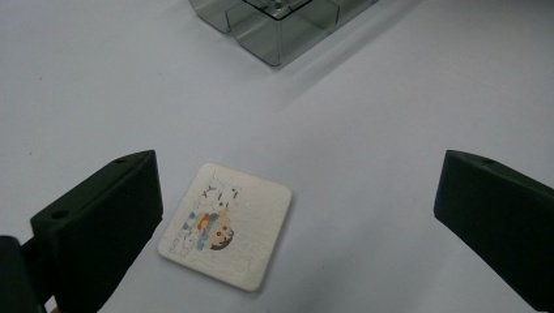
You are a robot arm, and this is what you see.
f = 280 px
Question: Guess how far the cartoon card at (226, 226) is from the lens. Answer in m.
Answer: approximately 0.150 m

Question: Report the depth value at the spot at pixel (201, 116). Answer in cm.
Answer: approximately 19.5 cm

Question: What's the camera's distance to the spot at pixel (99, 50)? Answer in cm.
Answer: approximately 24.0 cm

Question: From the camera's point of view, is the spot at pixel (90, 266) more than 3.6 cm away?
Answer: yes

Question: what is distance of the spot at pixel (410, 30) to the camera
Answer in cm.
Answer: approximately 22.7 cm

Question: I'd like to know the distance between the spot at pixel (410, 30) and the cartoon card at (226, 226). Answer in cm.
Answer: approximately 20.8 cm

